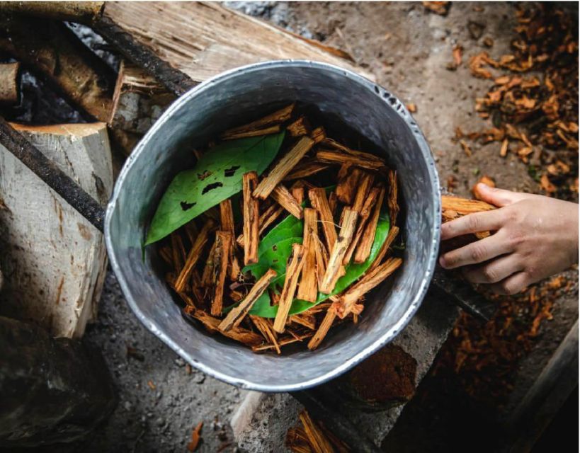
Q: Please tell me the depth of pixel x=343, y=323 as seen from the camera. (in cm) Tell me briefly.
A: Estimated at 76 cm.
Q: Looking at this photo, what's the depth of the aluminum pot? (in cm) Tell me briefly.
A: 73 cm from the camera.
Q: i need the depth for the wood chip at pixel x=251, y=219
(in cm) Answer in a sentence.
A: The depth is 73 cm.
Q: does the metal pot rim sit further than 100 cm away from the lens
Yes or no?
A: No
Q: Tell me how far it is between the wood chip at pixel x=251, y=219 and the metal pot rim at pixel x=360, y=354. (in cm) Answer in a sentence.
A: It comes to 18 cm.
